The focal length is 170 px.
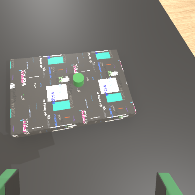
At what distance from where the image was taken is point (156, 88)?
1.236ft

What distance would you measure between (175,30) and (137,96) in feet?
0.814

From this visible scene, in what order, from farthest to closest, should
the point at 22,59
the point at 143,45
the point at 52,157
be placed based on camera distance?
1. the point at 143,45
2. the point at 22,59
3. the point at 52,157

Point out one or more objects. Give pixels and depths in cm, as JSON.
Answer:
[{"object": "cap", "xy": [78, 79], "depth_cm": 31.2}, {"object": "book", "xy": [57, 96], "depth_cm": 31.5}]

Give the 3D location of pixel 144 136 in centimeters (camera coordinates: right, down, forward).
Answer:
(9.4, 7.8, 32.7)

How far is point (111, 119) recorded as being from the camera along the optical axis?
0.326 m

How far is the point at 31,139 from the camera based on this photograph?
0.304 meters

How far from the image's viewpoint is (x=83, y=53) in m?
0.362

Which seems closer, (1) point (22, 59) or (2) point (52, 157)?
(2) point (52, 157)

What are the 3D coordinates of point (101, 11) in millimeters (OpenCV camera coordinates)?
(11, -241, 461)

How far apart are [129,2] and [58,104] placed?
384 millimetres

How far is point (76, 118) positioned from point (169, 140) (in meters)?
0.190

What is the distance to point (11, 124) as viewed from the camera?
285 mm

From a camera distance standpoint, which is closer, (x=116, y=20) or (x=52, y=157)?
(x=52, y=157)

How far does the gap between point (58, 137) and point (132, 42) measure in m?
0.297

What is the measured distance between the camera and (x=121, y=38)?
1.403 feet

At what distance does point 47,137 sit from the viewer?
1.010 ft

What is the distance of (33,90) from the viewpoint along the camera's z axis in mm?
315
